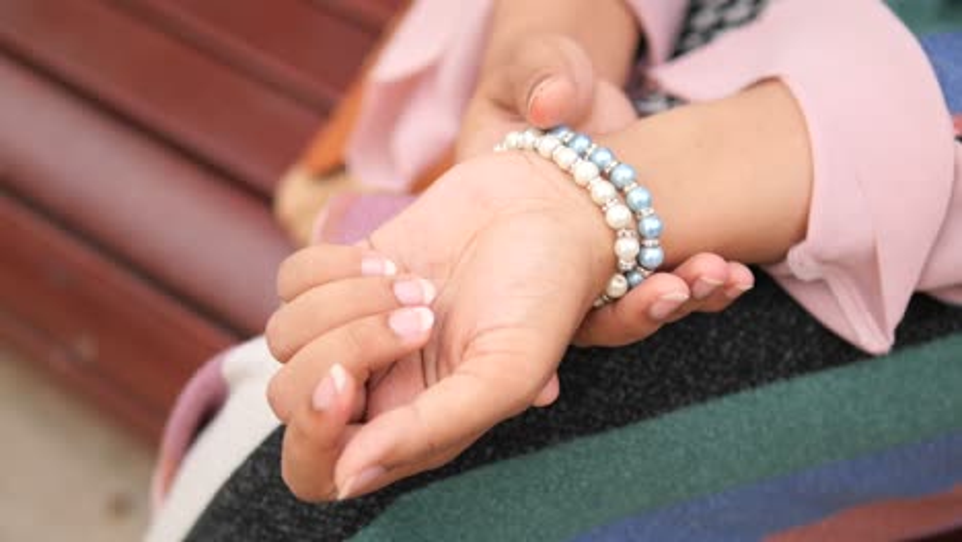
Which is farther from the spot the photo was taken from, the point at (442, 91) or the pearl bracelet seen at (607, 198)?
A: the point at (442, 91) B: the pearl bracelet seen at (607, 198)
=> A
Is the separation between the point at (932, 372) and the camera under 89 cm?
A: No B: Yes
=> B
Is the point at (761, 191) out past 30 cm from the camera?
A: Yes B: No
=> A
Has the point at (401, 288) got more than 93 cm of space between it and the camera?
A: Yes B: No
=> B
